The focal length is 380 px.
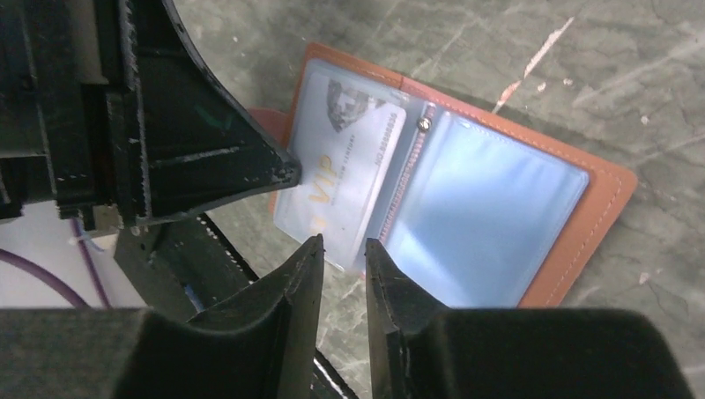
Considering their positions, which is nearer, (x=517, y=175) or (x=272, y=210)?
(x=517, y=175)

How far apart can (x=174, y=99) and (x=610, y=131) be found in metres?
0.164

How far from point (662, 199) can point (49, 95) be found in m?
0.200

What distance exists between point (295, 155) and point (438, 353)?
0.575 feet

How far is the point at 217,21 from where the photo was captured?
0.775 feet

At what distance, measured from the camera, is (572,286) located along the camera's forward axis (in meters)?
0.155

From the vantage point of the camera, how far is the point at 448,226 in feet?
0.568

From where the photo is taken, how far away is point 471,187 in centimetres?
16.5

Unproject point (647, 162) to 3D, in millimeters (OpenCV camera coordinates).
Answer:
(105, -13, 134)

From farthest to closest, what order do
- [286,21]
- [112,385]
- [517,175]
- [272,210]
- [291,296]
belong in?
[272,210] > [286,21] > [517,175] > [291,296] > [112,385]

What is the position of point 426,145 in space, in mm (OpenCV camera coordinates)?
(34, -24, 172)

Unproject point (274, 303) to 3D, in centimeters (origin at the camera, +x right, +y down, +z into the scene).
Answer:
(-1.7, 2.2, 8.2)

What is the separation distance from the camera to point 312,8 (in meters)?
0.197

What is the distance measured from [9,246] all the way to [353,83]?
60.7 centimetres

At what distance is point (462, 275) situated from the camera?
0.572 ft

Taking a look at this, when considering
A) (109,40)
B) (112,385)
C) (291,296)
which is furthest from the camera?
(109,40)

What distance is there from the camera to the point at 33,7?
0.101m

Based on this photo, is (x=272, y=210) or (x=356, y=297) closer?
(x=356, y=297)

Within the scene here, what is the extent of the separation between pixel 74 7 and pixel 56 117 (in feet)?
0.104

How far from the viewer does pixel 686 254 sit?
13.3cm

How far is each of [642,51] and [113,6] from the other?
0.173m

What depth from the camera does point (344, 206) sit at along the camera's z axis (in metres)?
0.192
